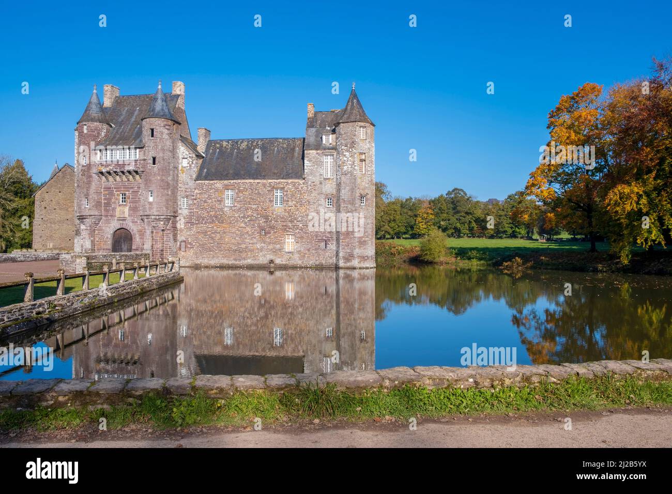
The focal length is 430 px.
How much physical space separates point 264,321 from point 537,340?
7368 mm

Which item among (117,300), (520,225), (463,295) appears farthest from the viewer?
(520,225)

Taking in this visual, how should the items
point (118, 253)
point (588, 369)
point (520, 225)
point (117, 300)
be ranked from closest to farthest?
point (588, 369)
point (117, 300)
point (118, 253)
point (520, 225)

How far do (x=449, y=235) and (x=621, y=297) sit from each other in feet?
185

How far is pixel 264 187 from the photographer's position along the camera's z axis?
33344mm

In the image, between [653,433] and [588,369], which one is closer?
[653,433]

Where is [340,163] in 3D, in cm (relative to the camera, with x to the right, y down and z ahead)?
(32, -609, 3133)

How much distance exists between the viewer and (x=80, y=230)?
31922 millimetres

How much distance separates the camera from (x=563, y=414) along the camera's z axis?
5.26 metres

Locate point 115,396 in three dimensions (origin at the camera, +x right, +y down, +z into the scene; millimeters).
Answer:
(-2658, 1800, 5195)

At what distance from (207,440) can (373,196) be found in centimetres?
2812

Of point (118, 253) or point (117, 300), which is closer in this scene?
point (117, 300)

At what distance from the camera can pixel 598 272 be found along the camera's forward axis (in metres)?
27.9

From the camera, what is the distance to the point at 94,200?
3180 cm

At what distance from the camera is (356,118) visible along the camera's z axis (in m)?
30.8

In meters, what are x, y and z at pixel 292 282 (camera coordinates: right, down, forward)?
(-2.31, 1.87, 22.80)

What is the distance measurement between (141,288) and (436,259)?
2747 centimetres

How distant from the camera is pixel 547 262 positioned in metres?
32.9

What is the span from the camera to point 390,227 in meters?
64.3

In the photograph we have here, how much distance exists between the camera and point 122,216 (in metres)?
31.6

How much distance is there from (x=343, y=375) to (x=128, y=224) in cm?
3017

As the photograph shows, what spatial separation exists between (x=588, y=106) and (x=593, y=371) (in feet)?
98.4

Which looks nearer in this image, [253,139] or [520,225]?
[253,139]
